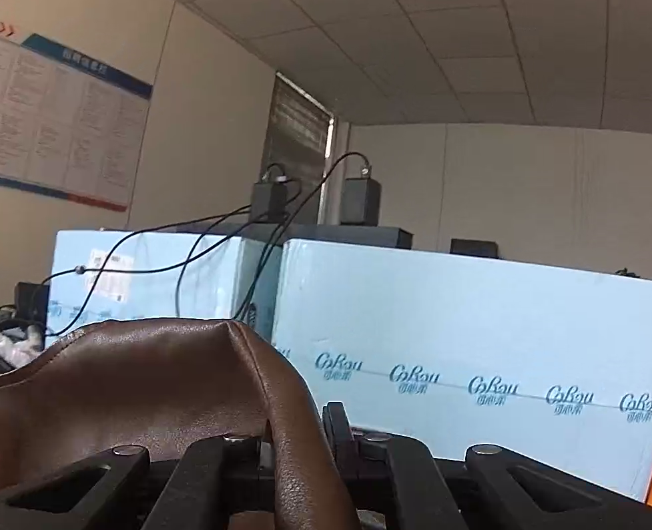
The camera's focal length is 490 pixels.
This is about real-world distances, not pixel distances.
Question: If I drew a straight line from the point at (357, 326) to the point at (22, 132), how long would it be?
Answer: 2.12 m

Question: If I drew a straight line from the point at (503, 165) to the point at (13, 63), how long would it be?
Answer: 3.60 m

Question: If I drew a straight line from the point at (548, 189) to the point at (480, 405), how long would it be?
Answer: 3.73 m

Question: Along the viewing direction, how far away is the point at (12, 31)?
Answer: 1.80 m

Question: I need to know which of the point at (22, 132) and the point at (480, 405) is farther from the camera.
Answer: The point at (22, 132)

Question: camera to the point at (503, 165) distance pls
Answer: 3.95 m

